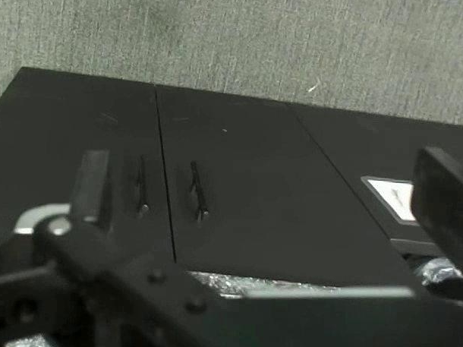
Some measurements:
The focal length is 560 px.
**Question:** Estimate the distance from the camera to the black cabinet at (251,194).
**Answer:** I'd estimate 33.7 inches.

